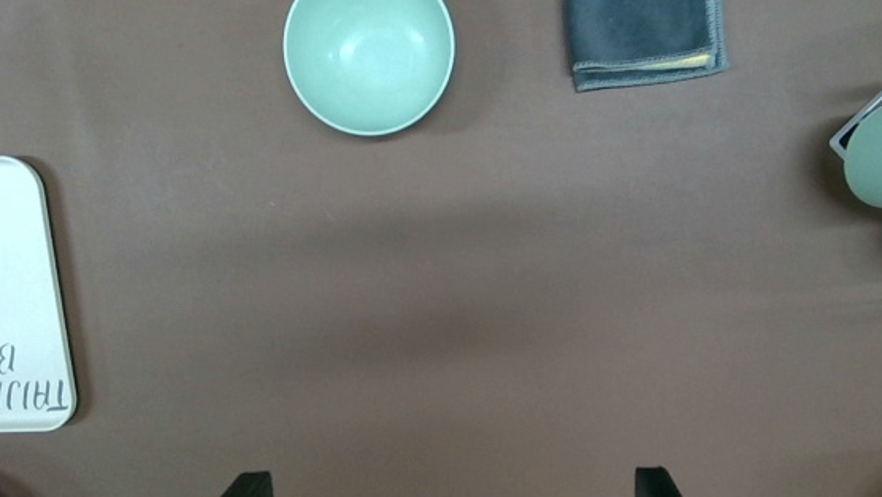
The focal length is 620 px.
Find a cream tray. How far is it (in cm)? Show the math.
Location: (23, 300)
Endpoints: (32, 167), (32, 432)
Size in pixels = 432 - 167 = 265 px
True size ≈ 26.1 cm
Depth = focal length * true size / size in pixels = 620 * 26.1 / 265 = 61.1 cm
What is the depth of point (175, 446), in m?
0.60
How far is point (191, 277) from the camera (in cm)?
57.2
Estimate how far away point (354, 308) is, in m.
0.56
